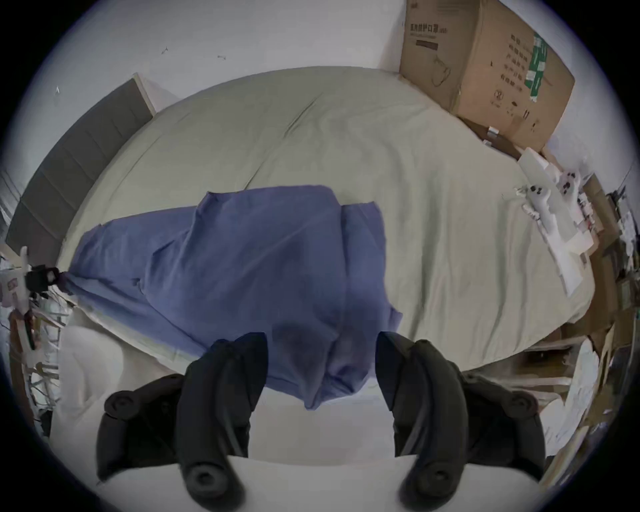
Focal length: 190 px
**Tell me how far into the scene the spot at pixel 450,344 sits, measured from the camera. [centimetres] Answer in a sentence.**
From the lens, the spot at pixel 450,344 is about 14.4cm away.

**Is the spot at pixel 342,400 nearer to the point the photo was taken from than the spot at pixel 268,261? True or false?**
True

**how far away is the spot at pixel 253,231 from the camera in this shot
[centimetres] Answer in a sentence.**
The scene depth at the spot at pixel 253,231 is 21.6cm.

